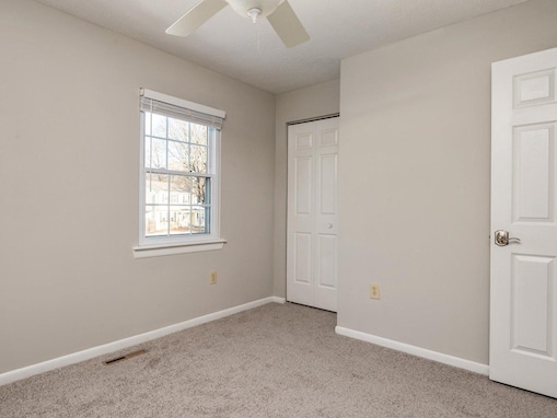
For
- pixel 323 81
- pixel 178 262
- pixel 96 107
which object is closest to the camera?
pixel 96 107

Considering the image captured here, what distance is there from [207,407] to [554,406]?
77.2 inches

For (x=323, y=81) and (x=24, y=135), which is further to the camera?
(x=323, y=81)

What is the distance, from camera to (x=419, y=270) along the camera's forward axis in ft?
9.01

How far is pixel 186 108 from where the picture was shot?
312 centimetres

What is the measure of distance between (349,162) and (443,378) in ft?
5.80

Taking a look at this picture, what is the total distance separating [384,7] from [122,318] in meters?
2.96

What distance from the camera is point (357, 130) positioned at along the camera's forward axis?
307 centimetres

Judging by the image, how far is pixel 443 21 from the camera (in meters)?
2.56

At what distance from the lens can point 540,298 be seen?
2180 mm

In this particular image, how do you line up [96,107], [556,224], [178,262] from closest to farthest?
[556,224] < [96,107] < [178,262]

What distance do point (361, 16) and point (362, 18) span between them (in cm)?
2

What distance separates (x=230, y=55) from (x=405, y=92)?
4.97 ft

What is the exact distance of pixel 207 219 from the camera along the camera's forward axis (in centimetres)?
350

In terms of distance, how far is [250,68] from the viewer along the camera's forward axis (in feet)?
11.1

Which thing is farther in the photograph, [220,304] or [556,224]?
[220,304]

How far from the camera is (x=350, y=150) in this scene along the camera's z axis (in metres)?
3.11

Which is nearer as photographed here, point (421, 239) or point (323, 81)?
point (421, 239)

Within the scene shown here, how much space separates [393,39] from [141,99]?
207 cm

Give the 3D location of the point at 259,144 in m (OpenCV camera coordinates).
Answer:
(-0.22, -0.73, 3.99)

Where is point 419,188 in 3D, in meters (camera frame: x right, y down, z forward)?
(1.08, -0.15, 2.75)

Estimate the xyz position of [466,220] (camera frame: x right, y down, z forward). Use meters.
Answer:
(1.33, 0.08, 2.55)

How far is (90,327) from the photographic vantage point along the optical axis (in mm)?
2517
